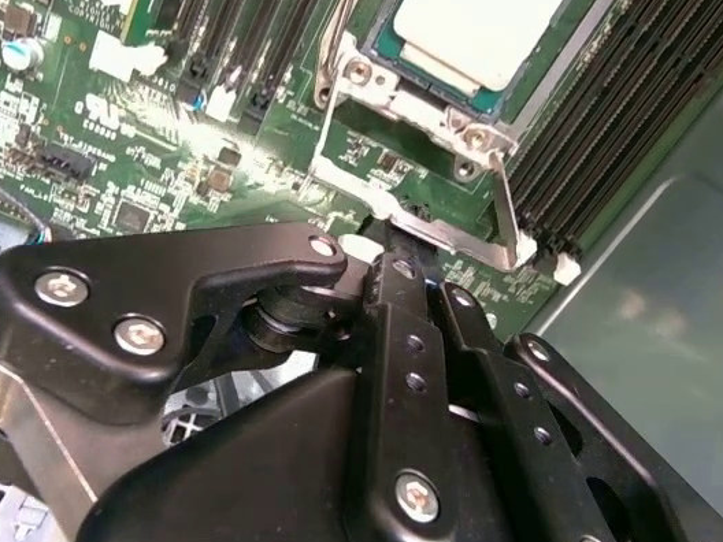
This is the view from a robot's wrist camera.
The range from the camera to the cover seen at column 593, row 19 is 17.1 cm.
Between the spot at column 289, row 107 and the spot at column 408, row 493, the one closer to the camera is the spot at column 408, row 493.
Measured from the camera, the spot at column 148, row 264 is 8.3 cm away.
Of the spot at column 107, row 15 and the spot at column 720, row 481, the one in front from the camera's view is the spot at column 720, row 481.
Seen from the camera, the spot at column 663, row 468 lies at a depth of 9.8 cm.
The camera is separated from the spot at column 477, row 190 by 20.1 cm.
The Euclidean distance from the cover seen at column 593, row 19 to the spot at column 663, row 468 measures 13.9 cm.
